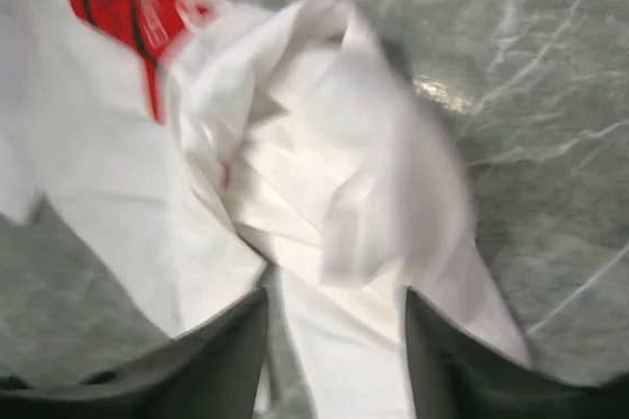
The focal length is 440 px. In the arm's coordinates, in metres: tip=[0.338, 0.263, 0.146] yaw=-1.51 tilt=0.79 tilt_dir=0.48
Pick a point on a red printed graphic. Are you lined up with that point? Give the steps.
Red printed graphic: at (145, 14)
Spot straight below the gripper: (397, 260)
Error right in the image ~ -0.179 m
Error up in the image ~ 0.145 m
Image right, in the arm's axes = (cos(yaw), sin(yaw)) = (cos(-1.51), sin(-1.51)) = (0.061, -0.998)
Image up, in the arm's axes = (-sin(yaw), cos(yaw)) = (0.998, 0.061)
Move = error right * image right + error up * image up = -0.179 * (0.061, -0.998) + 0.145 * (0.998, 0.061) = (0.134, 0.187) m
New position = tip + move = (0.338, 0.263) + (0.134, 0.187) = (0.472, 0.450) m
Distance to move = sqrt(0.134**2 + 0.187**2) = 0.230 m
Lined up (within 0.02 m)? 0.230 >= 0.02, so no
